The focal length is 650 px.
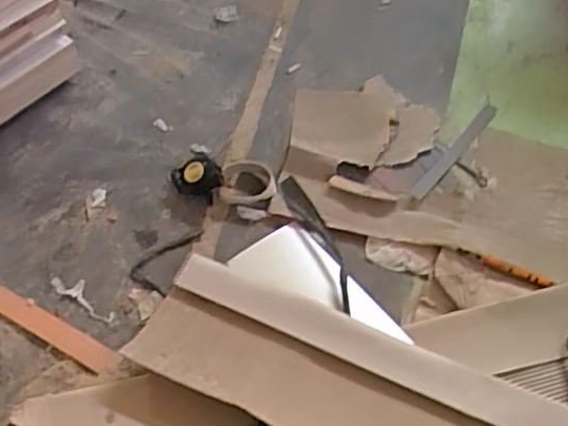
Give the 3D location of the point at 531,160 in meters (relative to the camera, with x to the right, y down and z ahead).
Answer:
(0.408, -0.086, 1.089)

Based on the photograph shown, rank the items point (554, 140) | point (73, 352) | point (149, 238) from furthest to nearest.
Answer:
1. point (554, 140)
2. point (149, 238)
3. point (73, 352)

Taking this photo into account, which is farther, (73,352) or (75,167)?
(75,167)

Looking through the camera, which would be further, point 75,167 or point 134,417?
point 75,167

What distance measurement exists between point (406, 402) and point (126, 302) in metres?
0.417

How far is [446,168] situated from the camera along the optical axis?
1081 millimetres

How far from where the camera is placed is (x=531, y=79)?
1186 millimetres

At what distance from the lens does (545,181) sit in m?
1.070

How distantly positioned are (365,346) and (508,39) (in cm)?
68.8

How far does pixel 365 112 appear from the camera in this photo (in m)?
1.113

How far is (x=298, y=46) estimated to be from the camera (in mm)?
1203

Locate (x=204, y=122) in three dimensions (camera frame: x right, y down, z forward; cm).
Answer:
(-13.7, -15.6, 111.8)

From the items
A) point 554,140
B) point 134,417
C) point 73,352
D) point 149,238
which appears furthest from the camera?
point 554,140

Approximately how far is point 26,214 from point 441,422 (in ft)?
2.242

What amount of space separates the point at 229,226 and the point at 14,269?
33.3cm

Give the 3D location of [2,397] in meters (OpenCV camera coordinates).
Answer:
(-0.385, 0.252, 0.872)

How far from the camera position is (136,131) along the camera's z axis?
1107 mm

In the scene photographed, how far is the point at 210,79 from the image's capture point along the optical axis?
114.3 centimetres

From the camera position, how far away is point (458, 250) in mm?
992

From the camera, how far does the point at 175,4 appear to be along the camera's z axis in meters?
1.248

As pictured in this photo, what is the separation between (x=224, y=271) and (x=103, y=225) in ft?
0.757

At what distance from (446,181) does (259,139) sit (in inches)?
12.32

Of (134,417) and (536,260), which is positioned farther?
(536,260)
